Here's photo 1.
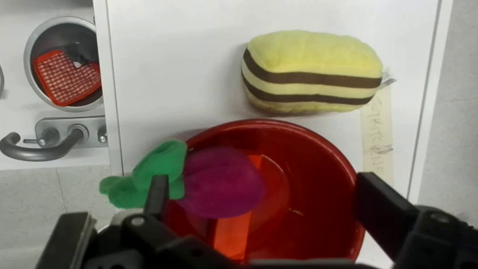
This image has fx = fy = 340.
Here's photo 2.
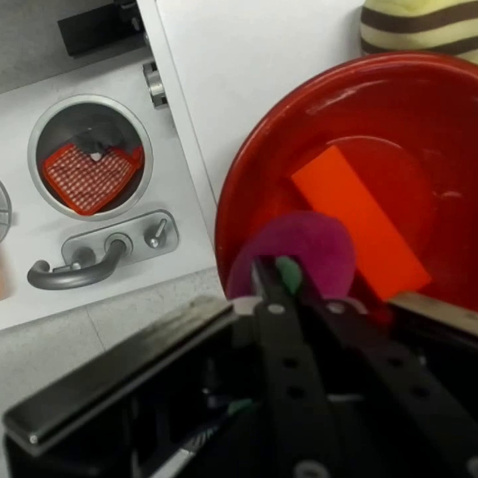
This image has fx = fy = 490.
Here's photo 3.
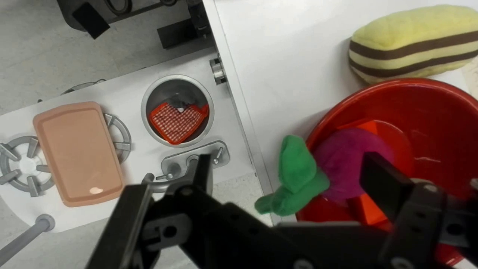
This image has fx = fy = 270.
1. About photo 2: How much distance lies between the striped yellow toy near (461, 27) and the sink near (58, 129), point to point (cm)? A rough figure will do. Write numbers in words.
Fifty-three centimetres.
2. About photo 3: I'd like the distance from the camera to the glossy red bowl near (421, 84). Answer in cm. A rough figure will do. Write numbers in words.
Eighteen centimetres.
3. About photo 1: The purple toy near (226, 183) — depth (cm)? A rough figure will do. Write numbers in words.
Twenty centimetres.
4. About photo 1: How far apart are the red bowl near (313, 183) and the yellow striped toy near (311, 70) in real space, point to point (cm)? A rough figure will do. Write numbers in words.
Nine centimetres.
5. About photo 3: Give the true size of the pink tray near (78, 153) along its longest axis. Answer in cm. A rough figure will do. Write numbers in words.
Twenty-three centimetres.
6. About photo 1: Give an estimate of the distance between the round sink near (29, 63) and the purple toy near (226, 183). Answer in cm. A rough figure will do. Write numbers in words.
Fifty-two centimetres.
